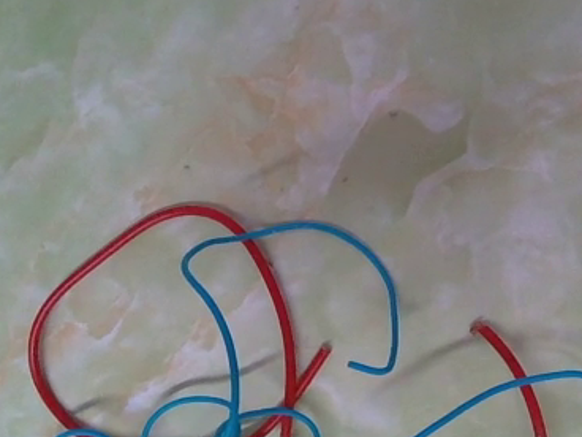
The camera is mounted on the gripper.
Kindly provide the distance between point (389,181) and point (19,421). (in mm)
151
Camera-to-point (389,181) range? (in mm)
189
What's the camera's distance to point (152,133)? (in mm)
214
what depth is point (236,380) at
(in mm)
198
Find the depth of point (19,421). (in mm)
221
I want to know how far point (152,133) is from point (234,65). (in mm)
36
camera to point (234,65) distance pls
(in mm)
207
